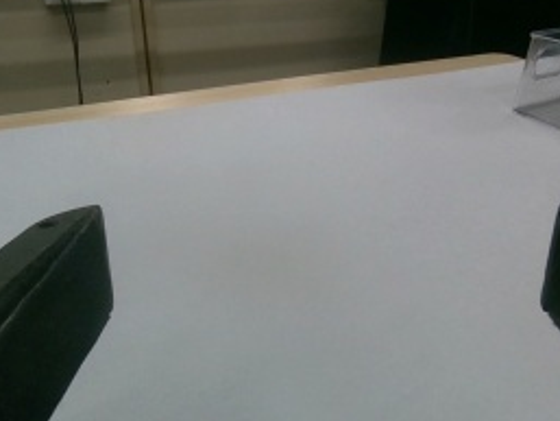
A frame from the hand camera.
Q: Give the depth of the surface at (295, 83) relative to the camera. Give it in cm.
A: 56.2 cm
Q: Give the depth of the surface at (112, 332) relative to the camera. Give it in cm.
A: 21.2 cm
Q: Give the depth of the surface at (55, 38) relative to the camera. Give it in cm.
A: 130.1 cm
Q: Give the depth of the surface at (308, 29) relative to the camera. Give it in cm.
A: 170.4 cm
